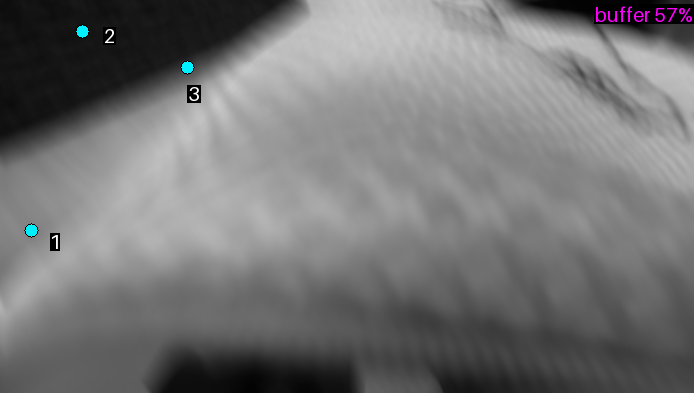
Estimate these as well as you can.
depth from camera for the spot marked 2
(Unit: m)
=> About 0.211 m
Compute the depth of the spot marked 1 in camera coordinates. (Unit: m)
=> About 0.178 m
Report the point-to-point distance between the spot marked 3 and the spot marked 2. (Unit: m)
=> About 0.071 m
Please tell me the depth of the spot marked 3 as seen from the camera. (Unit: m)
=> About 0.274 m
